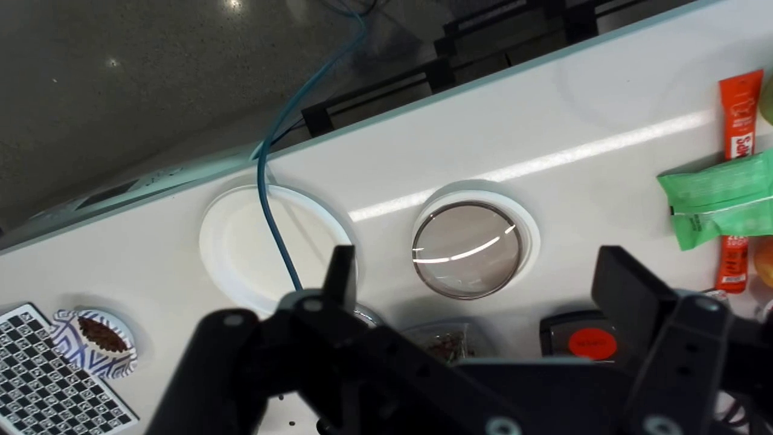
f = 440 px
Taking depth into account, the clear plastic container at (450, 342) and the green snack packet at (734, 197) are 33.4 centimetres apart.
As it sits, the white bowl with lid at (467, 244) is 1.7 centimetres tall.
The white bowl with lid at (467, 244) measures 15.1 centimetres across.
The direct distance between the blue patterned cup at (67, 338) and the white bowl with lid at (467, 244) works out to 68.7 centimetres.
